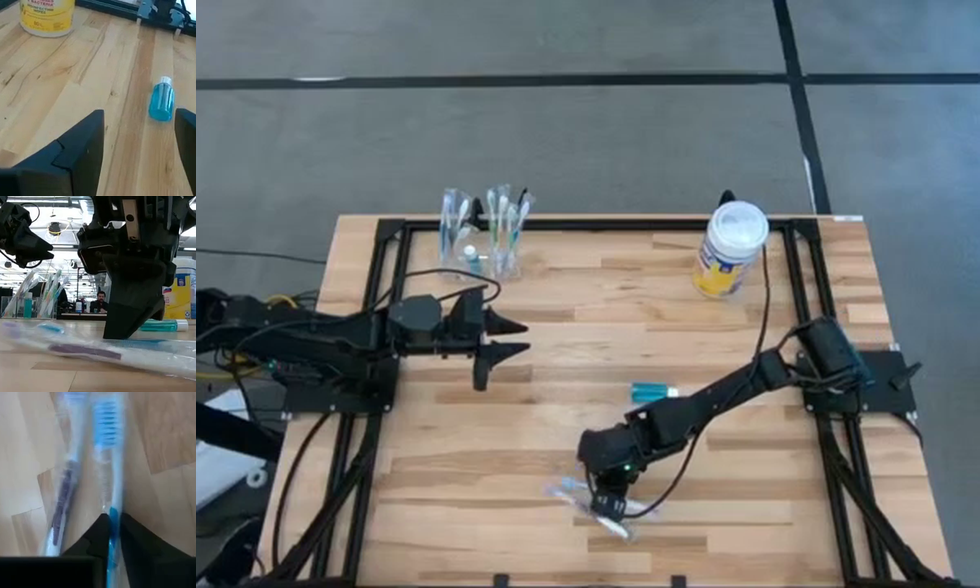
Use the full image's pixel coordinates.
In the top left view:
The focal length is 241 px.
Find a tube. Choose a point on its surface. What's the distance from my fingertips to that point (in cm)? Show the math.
Where the fingertips would meet: pixel (142, 118), depth ≈ 11.0 cm
Tube: pixel (162, 98), depth ≈ 37.1 cm
Ahead = object depth - fingertip depth = 37.1 - 11.0 = 26.1 cm
Right of the fingertips ≈ 5.4 cm
Down from the fingertips ≈ 1.5 cm
Total distance = sqrt(ahead^2 + right^2 + down^2) = sqrt(26.1^2 + 5.4^2 + 1.5^2) = 26.7 cm
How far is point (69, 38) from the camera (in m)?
0.499
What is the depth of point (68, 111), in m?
0.335
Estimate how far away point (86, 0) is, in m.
0.661
